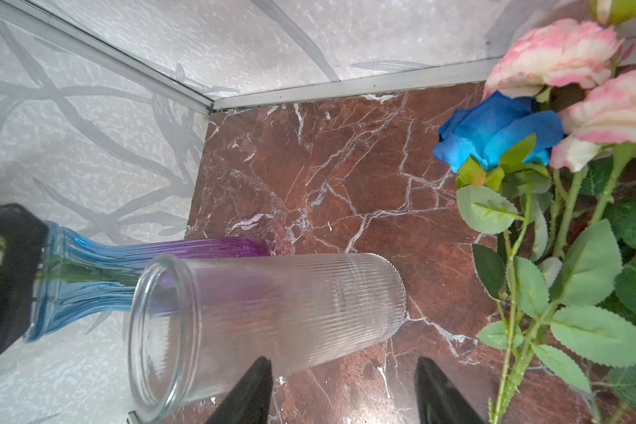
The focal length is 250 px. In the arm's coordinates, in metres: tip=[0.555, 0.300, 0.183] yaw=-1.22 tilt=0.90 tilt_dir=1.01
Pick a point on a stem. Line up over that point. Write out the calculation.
Stem: at (578, 177)
Where the gripper would land: (450, 316)
Offset right in the picture ≈ 0.095 m
Offset up in the picture ≈ 0.095 m
Picture right, in the arm's axes = (cos(yaw), sin(yaw)) = (cos(-1.22), sin(-1.22)) = (0.344, -0.939)
Picture up, in the arm's axes = (-sin(yaw), cos(yaw)) = (0.939, 0.344)
Move = offset right · picture right + offset up · picture up = 0.095 · (0.344, -0.939) + 0.095 · (0.939, 0.344) = (0.122, -0.057) m
New position = tip + move = (0.555, 0.300) + (0.122, -0.057) = (0.677, 0.243) m
Length of the move = √(0.122² + (-0.057)²) = 0.135 m
Lined up to begin with (within 0.02 m)? 0.135 ≥ 0.02, so no
